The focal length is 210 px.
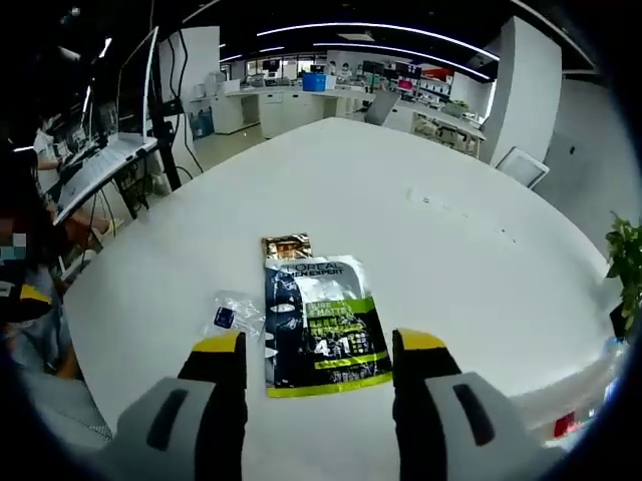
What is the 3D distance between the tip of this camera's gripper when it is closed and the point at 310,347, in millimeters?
73

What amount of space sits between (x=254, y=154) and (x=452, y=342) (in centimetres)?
57.5

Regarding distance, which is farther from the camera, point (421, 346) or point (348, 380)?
point (348, 380)

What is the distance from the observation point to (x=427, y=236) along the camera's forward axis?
0.301m

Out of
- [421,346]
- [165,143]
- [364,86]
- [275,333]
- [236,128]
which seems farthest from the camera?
[364,86]

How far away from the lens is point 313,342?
0.607 ft

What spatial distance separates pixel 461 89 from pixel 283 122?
4914 mm

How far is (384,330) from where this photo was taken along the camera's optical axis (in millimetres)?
196

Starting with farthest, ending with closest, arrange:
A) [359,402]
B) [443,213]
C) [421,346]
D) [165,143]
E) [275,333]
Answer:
[165,143], [443,213], [275,333], [359,402], [421,346]

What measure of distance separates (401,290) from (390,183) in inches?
10.26

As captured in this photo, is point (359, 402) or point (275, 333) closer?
point (359, 402)

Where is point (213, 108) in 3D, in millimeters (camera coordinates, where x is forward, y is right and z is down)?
(2667, -1737, -2182)

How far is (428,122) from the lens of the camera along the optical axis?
3.188m

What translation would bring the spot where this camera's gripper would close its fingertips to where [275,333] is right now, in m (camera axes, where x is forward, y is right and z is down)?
(0.063, -0.053, 0.036)

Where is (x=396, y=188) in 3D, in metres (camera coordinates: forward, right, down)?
(0.401, 0.160, -0.105)

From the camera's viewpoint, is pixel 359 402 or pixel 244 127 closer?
pixel 359 402

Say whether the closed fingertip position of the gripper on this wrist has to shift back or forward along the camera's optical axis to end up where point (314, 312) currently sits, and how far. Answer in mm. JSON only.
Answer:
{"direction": "forward", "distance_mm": 81}

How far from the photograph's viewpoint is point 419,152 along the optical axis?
597 mm

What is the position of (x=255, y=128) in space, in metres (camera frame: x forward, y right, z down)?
(3.113, -1.070, -1.902)

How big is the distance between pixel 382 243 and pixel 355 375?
0.183m

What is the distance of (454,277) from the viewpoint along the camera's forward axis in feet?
0.803

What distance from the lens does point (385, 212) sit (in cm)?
34.0

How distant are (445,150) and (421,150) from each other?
16.8 cm

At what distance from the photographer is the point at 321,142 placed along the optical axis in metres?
0.582

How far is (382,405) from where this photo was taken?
0.458 ft

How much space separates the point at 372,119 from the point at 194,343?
1956 mm

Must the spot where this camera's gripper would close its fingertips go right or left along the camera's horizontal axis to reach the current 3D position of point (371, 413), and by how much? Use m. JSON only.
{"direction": "right", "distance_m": 0.036}
